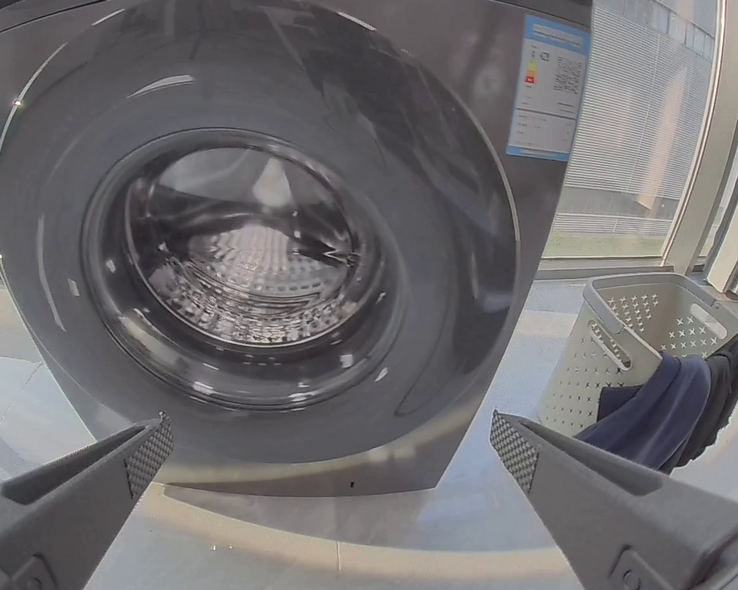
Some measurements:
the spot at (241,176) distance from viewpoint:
24cm
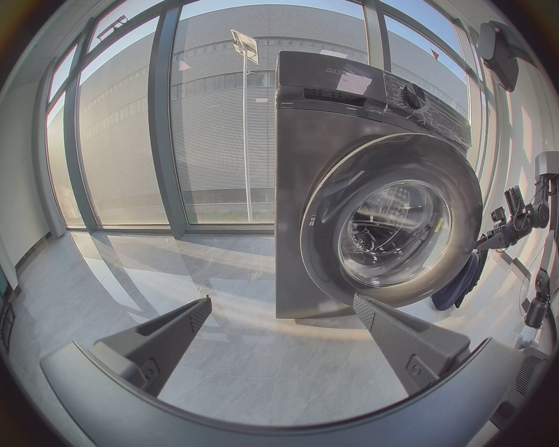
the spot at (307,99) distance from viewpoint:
22cm
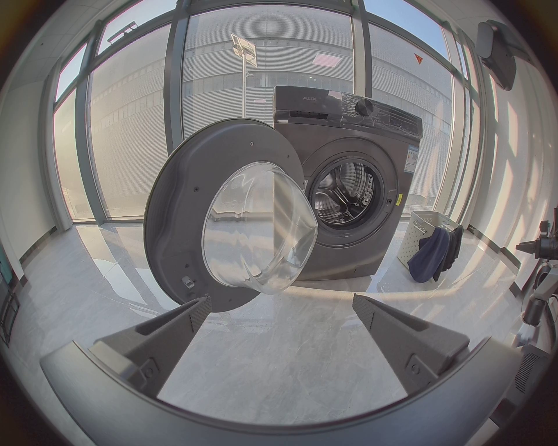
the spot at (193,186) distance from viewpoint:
19cm
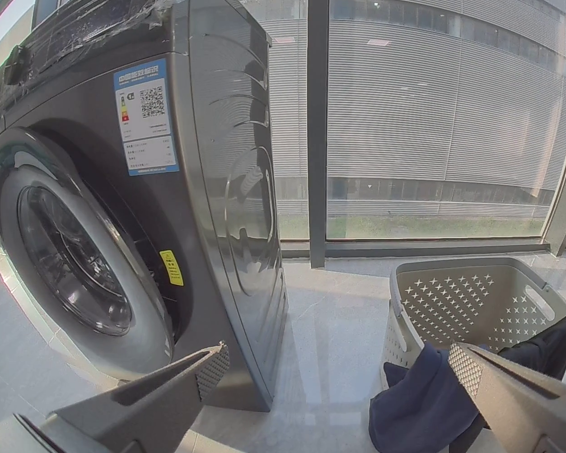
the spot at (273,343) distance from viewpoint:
58cm
